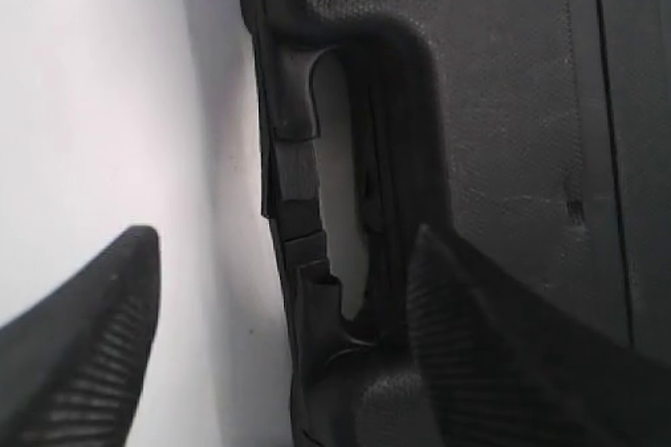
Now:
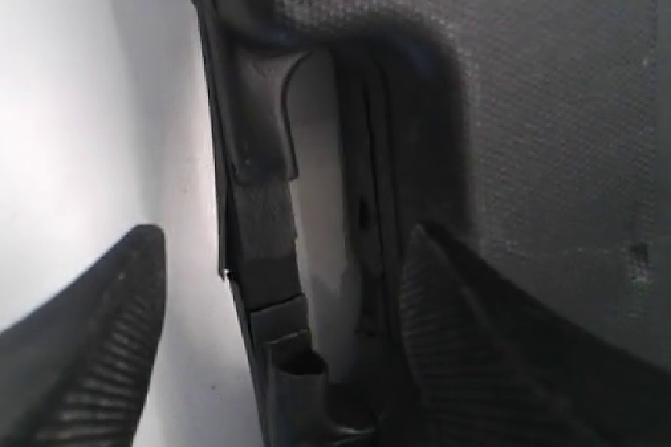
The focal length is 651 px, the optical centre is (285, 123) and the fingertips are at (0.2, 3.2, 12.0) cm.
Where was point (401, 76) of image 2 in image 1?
[392, 64]
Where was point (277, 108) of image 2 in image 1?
[306, 86]
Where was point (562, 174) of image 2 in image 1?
[509, 138]
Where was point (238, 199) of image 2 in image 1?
[278, 153]
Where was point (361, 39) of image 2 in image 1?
[362, 34]
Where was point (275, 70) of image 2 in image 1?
[305, 60]
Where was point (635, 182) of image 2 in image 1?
[566, 150]
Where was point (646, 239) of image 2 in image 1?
[579, 196]
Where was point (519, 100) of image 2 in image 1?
[474, 81]
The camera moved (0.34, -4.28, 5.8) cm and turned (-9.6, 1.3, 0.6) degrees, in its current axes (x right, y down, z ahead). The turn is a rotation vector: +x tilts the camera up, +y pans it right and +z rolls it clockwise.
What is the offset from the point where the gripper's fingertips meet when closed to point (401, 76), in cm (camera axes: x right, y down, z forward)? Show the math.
Match in image 1: (392, 64)
Lens distortion: small
Corrected for the turn = (392, 64) rotated by (9.6, -1.3, -0.6) degrees = (379, -49)
Disparity in y = -49 - 76 = -125 px
Pixels from centre = -49 - 123 = -172 px
Depth = (focal length × move down - pixels from centre × move ahead) / disparity = (651 × (-4.28) - (-172) × 5.8) / (-125) = (-2786.28 - (-997.6)) / (-125) = -1788.68 / (-125) = 14.3 cm
Right of the camera = (x - centre x) × depth / focal length = (401 - 285) × 14.3 / 651 = 2.5 cm
Down from the camera = (y - centre y) × depth / focal length = (76 - 123) × 14.3 / 651 = -1.0 cm
From the fingertips = (right, down, depth) - fingertips = (2.5, -1.0, 14.3) - (0.2, 3.2, 12.0) = (2.3, -4.2, 2.3) cm
Between the fingers? no
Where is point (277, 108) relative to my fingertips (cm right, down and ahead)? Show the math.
Match in image 1: (306, 86)
Lens distortion: small
Corrected for the turn = (306, 86) rotated by (9.6, -1.3, -0.6) degrees = (291, -26)
Disparity in y = -26 - 108 = -134 px
Pixels from centre = -26 - 123 = -149 px
Depth = (focal length × move down - pixels from centre × move ahead) / disparity = (651 × (-4.28) - (-149) × 5.8) / (-134) = (-2786.28 - (-864.2)) / (-134) = -1922.08 / (-134) = 14.3 cm
Right of the camera = (x - centre x) × depth / focal length = (277 - 285) × 14.3 / 651 = -0.2 cm
Down from the camera = (y - centre y) × depth / focal length = (108 - 123) × 14.3 / 651 = -0.3 cm
From the fingertips = (right, down, depth) - fingertips = (-0.2, -0.3, 14.3) - (0.2, 3.2, 12.0) = (-0.4, -3.5, 2.3) cm
Between the fingers? no
